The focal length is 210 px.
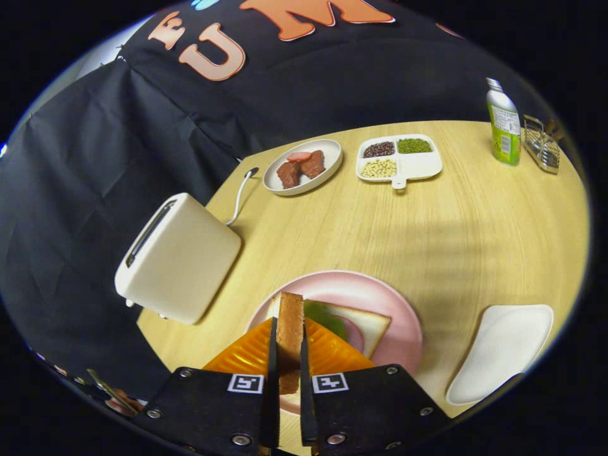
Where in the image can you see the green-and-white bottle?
(503,128)

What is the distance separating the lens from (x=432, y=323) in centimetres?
16.3

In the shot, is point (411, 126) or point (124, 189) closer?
point (411, 126)

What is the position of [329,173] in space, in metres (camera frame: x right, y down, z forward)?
(0.050, -0.123, 0.394)

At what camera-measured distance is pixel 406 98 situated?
0.431m

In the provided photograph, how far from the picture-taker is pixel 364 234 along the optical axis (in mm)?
286

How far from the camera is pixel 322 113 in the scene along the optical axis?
0.630 m

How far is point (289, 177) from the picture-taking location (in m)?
0.445

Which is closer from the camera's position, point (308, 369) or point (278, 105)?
point (308, 369)

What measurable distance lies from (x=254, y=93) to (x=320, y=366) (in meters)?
0.907

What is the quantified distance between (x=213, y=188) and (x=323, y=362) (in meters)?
1.124

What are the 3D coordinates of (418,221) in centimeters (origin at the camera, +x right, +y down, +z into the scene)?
(15.7, -1.2, 25.3)

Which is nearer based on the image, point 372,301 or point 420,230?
point 372,301

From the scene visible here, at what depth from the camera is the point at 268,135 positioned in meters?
0.868

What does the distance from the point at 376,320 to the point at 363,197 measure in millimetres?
230

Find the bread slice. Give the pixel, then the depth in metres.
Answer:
(290, 329), 0.114 metres

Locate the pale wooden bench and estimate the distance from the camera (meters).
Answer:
(448,221), 0.227 meters

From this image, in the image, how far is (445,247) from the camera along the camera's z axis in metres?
0.210

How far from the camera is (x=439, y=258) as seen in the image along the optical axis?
0.676 feet

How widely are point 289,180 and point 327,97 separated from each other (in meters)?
0.408

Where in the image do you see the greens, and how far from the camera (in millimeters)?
(324, 315), 194 millimeters
